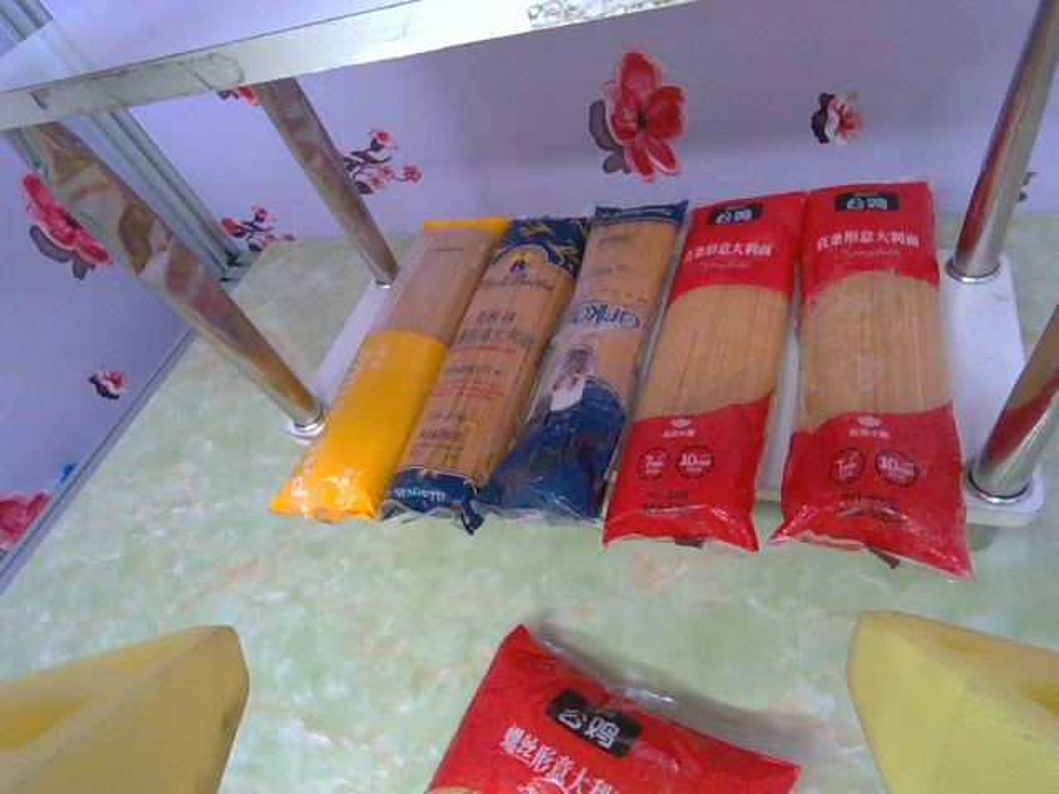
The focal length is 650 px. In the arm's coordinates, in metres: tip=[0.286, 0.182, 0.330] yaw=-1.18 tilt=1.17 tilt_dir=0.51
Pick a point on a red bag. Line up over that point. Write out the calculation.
Red bag: pixel (603, 736)
Spot straight below the gripper: below the picture
Error right in the picture: about -0.049 m
Error up in the picture: about 0.052 m
Picture right, in the arm's axes = (cos(yaw), sin(yaw)) = (cos(-1.18), sin(-1.18)) = (0.381, -0.925)
Picture up, in the arm's axes = (-sin(yaw), cos(yaw)) = (0.925, 0.381)
Move = error right * picture right + error up * picture up = -0.049 * (0.381, -0.925) + 0.052 * (0.925, 0.381) = (0.029, 0.065) m
New position = tip + move = (0.286, 0.182) + (0.029, 0.065) = (0.315, 0.247) m
Length of the move = sqrt(0.029^2 + 0.065^2) = 0.071 m
Lined up before moving (within 0.02 m)? 0.071 >= 0.02, so no
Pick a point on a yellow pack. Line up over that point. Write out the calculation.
Yellow pack: pixel (371, 404)
Spot straight below the gripper: below the picture
Error right in the picture: about -0.185 m
Error up in the picture: about 0.265 m
Picture right, in the arm's axes = (cos(yaw), sin(yaw)) = (cos(-1.18), sin(-1.18)) = (0.381, -0.925)
Picture up, in the arm's axes = (-sin(yaw), cos(yaw)) = (0.925, 0.381)
Move = error right * picture right + error up * picture up = -0.185 * (0.381, -0.925) + 0.265 * (0.925, 0.381) = (0.175, 0.272) m
New position = tip + move = (0.286, 0.182) + (0.175, 0.272) = (0.461, 0.454) m
Length of the move = sqrt(0.175^2 + 0.272^2) = 0.323 m
Lined up before moving (within 0.02 m)? 0.323 >= 0.02, so no
